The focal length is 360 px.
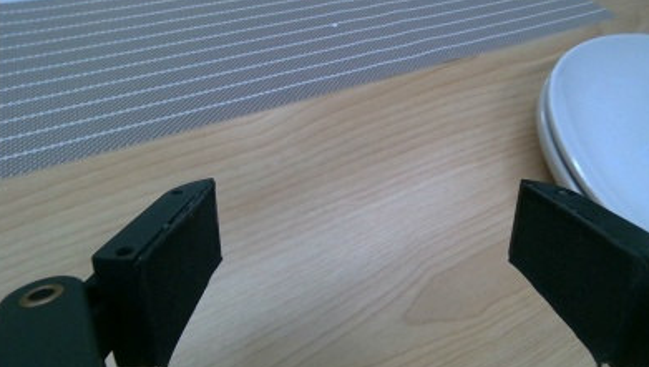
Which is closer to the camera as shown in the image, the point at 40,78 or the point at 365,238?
the point at 365,238

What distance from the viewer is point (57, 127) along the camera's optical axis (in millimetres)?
190

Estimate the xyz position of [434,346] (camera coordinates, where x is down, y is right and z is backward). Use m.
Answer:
(0.066, 0.044, -0.145)

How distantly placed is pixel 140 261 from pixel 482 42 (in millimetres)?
279

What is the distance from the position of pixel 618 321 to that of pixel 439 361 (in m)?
0.092

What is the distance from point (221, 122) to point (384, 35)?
137 mm

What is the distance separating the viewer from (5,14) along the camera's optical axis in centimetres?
23.6

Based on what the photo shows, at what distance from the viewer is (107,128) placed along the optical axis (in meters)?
0.192

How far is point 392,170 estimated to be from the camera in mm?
192

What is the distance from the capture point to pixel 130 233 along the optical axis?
70 millimetres

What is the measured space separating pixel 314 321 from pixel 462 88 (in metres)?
0.174

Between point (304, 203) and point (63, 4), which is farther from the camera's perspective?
point (63, 4)

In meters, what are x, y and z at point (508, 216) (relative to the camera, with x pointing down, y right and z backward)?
(0.017, 0.095, -0.182)

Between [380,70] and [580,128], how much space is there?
0.404ft

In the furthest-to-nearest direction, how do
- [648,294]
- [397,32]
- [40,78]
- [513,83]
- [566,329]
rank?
[397,32]
[513,83]
[40,78]
[566,329]
[648,294]

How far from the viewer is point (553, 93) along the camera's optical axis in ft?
0.641

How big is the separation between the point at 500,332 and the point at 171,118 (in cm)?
19.3

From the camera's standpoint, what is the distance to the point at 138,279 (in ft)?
0.206

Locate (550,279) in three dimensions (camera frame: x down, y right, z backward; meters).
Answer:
(0.022, 0.051, -0.080)

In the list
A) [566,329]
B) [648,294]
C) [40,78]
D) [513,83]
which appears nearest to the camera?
[648,294]

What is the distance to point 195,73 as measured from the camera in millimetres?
220

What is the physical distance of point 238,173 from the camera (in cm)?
18.3
